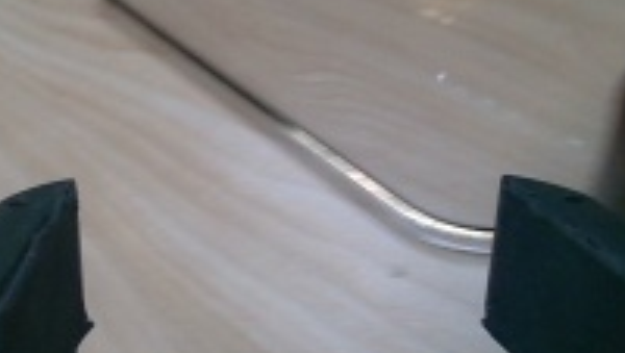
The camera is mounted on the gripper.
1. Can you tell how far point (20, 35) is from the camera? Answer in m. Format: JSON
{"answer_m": 0.299}
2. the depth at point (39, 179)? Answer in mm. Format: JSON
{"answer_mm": 236}
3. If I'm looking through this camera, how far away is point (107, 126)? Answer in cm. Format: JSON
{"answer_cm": 25.3}
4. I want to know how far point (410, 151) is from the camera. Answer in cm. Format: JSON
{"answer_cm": 23.1}
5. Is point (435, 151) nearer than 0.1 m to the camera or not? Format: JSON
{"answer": false}
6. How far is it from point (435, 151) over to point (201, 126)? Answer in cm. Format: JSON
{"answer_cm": 8.3}
